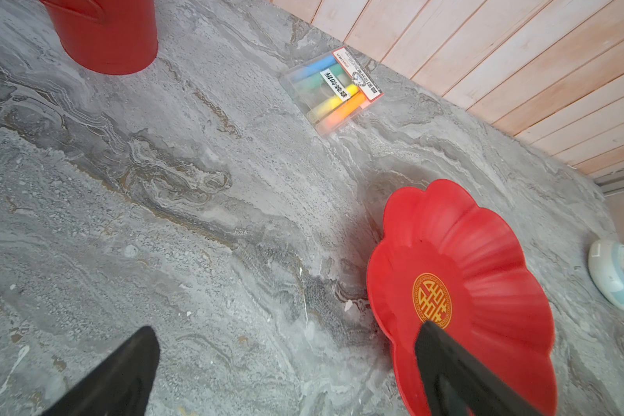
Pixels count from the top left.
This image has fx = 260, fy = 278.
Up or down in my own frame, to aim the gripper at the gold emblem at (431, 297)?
down
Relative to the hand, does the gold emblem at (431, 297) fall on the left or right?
right
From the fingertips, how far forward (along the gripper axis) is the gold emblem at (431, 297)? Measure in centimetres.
15.9
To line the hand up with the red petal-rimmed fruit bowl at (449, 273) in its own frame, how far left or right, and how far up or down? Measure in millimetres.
right: 204 / down: 153
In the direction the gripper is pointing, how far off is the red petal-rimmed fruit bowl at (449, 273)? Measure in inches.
7.4
